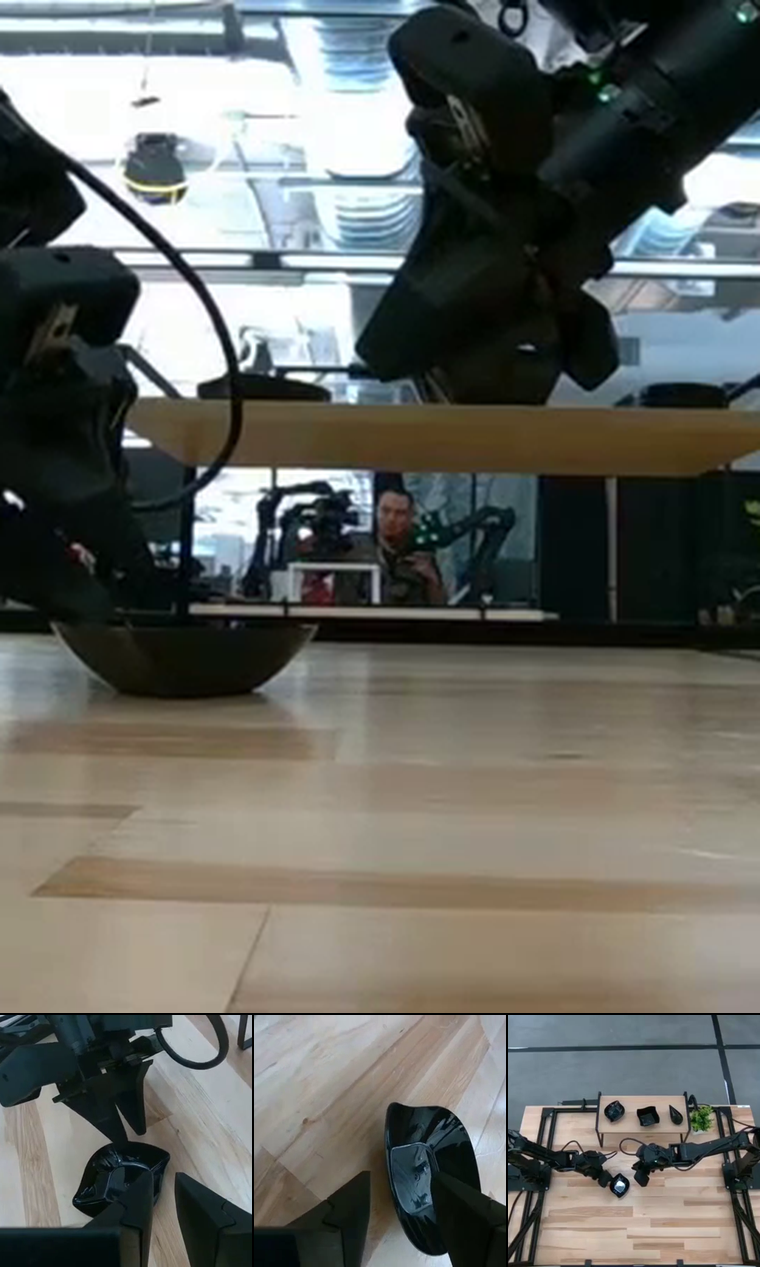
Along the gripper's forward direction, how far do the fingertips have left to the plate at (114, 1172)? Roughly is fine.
about 5 inches
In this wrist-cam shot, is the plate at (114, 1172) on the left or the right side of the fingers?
left
